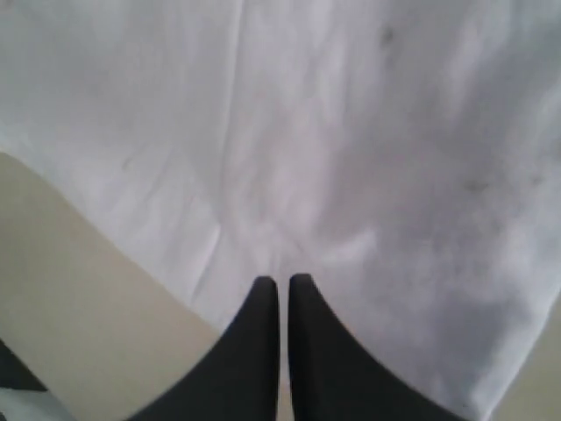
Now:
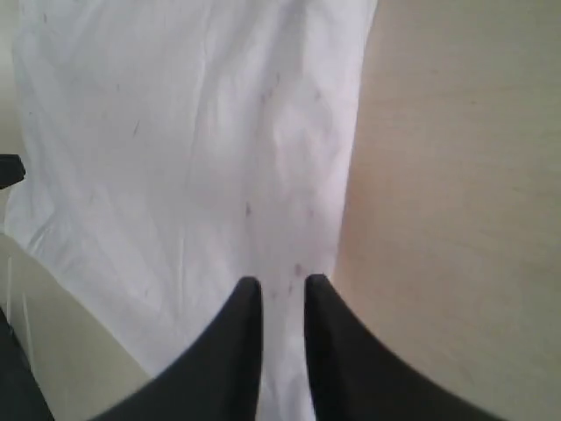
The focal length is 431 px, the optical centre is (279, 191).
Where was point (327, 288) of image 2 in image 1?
on the gripper
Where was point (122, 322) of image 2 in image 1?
[119, 244]
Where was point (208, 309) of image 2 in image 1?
[289, 239]
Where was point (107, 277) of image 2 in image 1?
[80, 185]
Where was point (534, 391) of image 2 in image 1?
out of view
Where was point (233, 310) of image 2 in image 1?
on the gripper
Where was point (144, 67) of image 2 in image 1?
out of view
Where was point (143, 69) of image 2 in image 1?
out of view
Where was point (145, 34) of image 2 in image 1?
out of view
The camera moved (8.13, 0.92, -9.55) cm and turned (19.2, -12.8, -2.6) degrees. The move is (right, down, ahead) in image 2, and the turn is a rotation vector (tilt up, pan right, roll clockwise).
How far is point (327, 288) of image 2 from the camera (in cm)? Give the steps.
Match in image 1: it moves with the camera, so can't triangulate
Depth ≈ 10.6 cm
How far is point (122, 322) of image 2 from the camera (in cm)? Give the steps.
Match in image 1: (119, 244)
Lens distortion: small
Without the rotation = (119, 244) rotated by (-19.2, 12.8, 2.6) degrees = (207, 390)
Shift in x = 207 − 122 = 85 px
Pixels from centre = 207 − 279 = -72 px
Depth = (focal length × move right − pixels from centre × move ahead) ÷ shift = (431 × 8.13 − (-72) × (-9.55)) ÷ 85 = (3504.03 − 687.6) ÷ 85 = 2816.43 ÷ 85 = 33.1 cm
